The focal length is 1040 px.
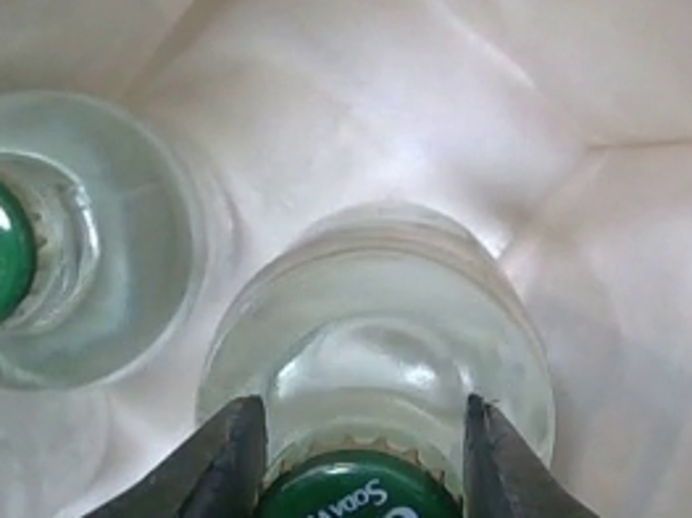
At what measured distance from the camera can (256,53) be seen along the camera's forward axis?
32.2cm

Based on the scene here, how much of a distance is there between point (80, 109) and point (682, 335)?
0.13 metres

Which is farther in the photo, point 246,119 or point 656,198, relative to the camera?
point 246,119

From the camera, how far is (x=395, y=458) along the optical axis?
0.384 ft

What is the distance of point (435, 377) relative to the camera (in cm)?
15.1

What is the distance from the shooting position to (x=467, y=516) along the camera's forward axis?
0.391 ft

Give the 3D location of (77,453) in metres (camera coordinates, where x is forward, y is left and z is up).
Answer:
(0.318, 0.082, -0.060)

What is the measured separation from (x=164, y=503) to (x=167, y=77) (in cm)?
23.4

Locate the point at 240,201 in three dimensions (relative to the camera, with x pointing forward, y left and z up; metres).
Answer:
(0.325, 0.032, 0.018)

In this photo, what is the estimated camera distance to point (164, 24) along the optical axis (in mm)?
296

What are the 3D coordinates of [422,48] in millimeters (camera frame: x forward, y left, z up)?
(323, -24, 65)

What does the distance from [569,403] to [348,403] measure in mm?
88

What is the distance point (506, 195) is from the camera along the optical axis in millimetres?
322

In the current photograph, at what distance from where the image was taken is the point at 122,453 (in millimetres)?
328

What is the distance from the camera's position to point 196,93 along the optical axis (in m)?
0.32

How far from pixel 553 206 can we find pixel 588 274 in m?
0.07

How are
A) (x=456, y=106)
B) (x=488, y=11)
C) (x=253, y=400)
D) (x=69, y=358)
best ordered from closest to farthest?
(x=253, y=400), (x=69, y=358), (x=488, y=11), (x=456, y=106)

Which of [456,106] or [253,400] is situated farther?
[456,106]

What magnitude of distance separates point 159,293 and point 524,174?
14.8 cm

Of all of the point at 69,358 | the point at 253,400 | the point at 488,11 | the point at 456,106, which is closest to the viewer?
the point at 253,400

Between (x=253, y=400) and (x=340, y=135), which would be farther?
(x=340, y=135)

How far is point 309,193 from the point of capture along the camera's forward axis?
325 mm
